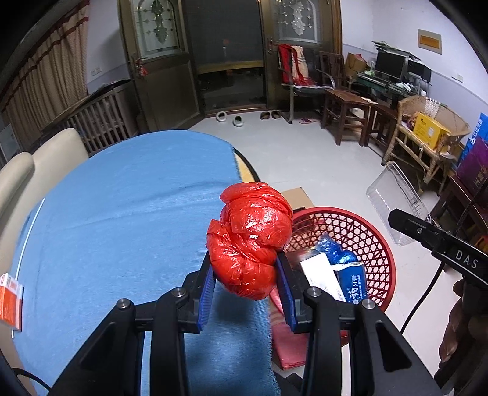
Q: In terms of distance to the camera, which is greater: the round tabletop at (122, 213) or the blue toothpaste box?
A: The round tabletop
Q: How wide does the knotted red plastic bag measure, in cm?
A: 4.6 centimeters
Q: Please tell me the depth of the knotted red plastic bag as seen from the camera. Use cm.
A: 9.9 centimeters
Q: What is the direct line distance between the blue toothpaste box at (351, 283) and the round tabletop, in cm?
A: 45.1 centimeters
